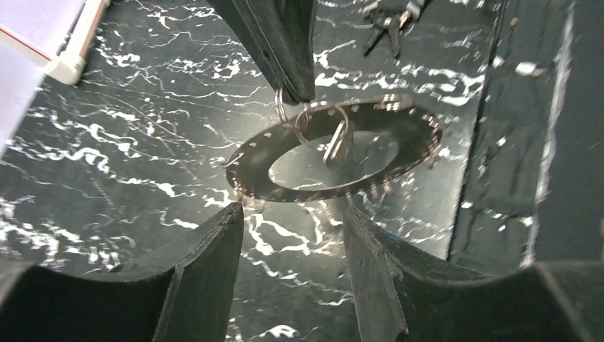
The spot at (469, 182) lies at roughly 0.32 m from the camera.
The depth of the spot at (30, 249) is 0.45 m.
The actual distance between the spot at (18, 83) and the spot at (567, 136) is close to 0.81 m.
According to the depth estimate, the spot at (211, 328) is 0.09 m from the camera.
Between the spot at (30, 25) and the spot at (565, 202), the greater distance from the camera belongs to the spot at (30, 25).
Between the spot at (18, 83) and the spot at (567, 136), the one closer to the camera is the spot at (567, 136).
